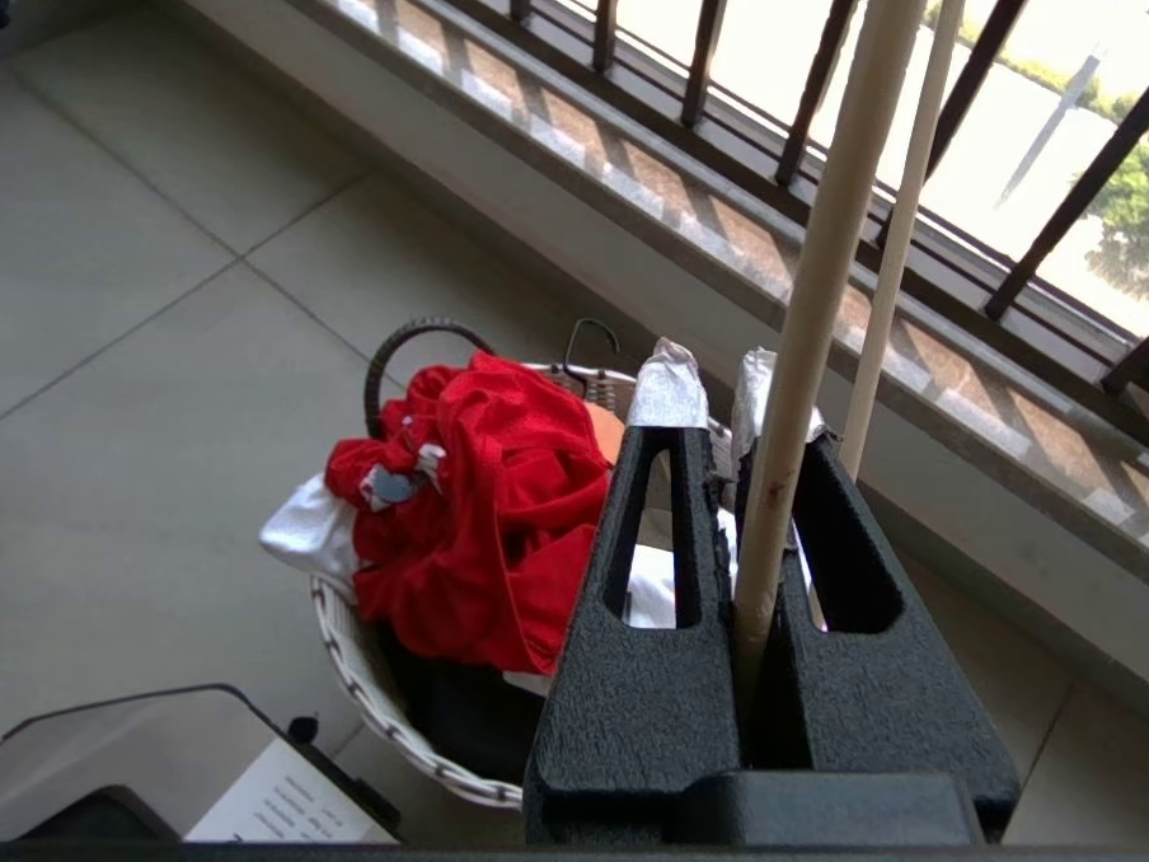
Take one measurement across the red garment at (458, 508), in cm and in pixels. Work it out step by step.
Physical size ≈ 22.1 cm
Edge pixels: (420, 653), (498, 358)
Size in the image = sqrt((498 - 420)^2 + (653 - 358)^2) = 305 px
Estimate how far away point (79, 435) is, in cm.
99.9
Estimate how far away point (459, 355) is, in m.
1.11
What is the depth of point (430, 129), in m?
1.08
